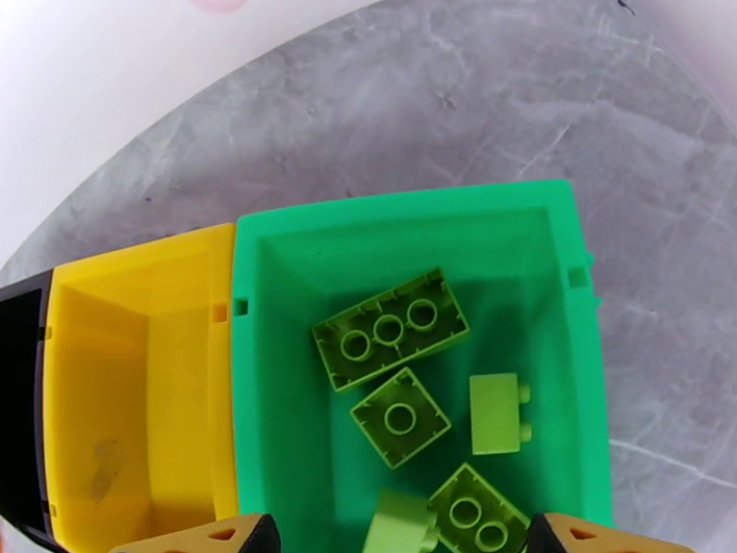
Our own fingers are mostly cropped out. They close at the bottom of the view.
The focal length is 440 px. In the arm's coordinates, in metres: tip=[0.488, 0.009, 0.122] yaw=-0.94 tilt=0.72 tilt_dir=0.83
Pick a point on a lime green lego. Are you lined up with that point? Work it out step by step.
Lime green lego: pixel (481, 526)
Where the gripper would land if it went straight down: (440, 482)
Error right in the picture ≈ 0.017 m
Error up in the picture ≈ -0.020 m
Picture right, in the arm's axes = (cos(yaw), sin(yaw)) = (cos(-0.94), sin(-0.94)) = (0.590, -0.808)
Picture up, in the arm's axes = (-sin(yaw), cos(yaw)) = (0.808, 0.590)
Move = error right × picture right + error up × picture up = 0.017 × (0.590, -0.808) + (-0.020) × (0.808, 0.590) = (-0.006, -0.026) m
New position = tip + move = (0.488, 0.009) + (-0.006, -0.026) = (0.482, -0.017) m
Distance to move = √((-0.006)² + (-0.026)²) = 0.027 m
Lined up (within 0.02 m)? 0.027 ≥ 0.02, so no
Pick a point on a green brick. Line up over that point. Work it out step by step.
Green brick: pixel (400, 419)
Where the gripper would land if it went straight down: (440, 482)
Error right in the picture ≈ -0.016 m
Error up in the picture ≈ 0.027 m
Picture right, in the arm's axes = (cos(yaw), sin(yaw)) = (cos(-0.94), sin(-0.94)) = (0.590, -0.808)
Picture up, in the arm's axes = (-sin(yaw), cos(yaw)) = (0.808, 0.590)
Move = error right × picture right + error up × picture up = -0.016 × (0.590, -0.808) + 0.027 × (0.808, 0.590) = (0.012, 0.029) m
New position = tip + move = (0.488, 0.009) + (0.012, 0.029) = (0.500, 0.038) m
Distance to move = √(0.012² + 0.029²) = 0.031 m
Lined up before moving (within 0.02 m)? 0.031 ≥ 0.02, so no
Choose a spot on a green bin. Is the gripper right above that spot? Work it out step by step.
Green bin: pixel (507, 245)
Where the gripper would land if it went straight down: (440, 482)
Error right in the picture ≈ 0.030 m
Error up in the picture ≈ 0.091 m
Picture right, in the arm's axes = (cos(yaw), sin(yaw)) = (cos(-0.94), sin(-0.94)) = (0.590, -0.808)
Picture up, in the arm's axes = (-sin(yaw), cos(yaw)) = (0.808, 0.590)
Move = error right × picture right + error up × picture up = 0.030 × (0.590, -0.808) + 0.091 × (0.808, 0.590) = (0.091, 0.029) m
New position = tip + move = (0.488, 0.009) + (0.091, 0.029) = (0.579, 0.038) m
Distance to move = √(0.091² + 0.029²) = 0.096 m
Lined up (within 0.02 m)? 0.096 ≥ 0.02, so no
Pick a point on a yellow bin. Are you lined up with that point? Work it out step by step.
Yellow bin: pixel (136, 363)
Where the gripper would land if it went straight down: (440, 482)
Error right in the picture ≈ -0.173 m
Error up in the picture ≈ 0.052 m
Picture right, in the arm's axes = (cos(yaw), sin(yaw)) = (cos(-0.94), sin(-0.94)) = (0.590, -0.808)
Picture up, in the arm's axes = (-sin(yaw), cos(yaw)) = (0.808, 0.590)
Move = error right × picture right + error up × picture up = -0.173 × (0.590, -0.808) + 0.052 × (0.808, 0.590) = (-0.060, 0.170) m
New position = tip + move = (0.488, 0.009) + (-0.060, 0.170) = (0.428, 0.179) m
Distance to move = √((-0.060)² + 0.170²) = 0.180 m
Lined up (within 0.02 m)? 0.180 ≥ 0.02, so no
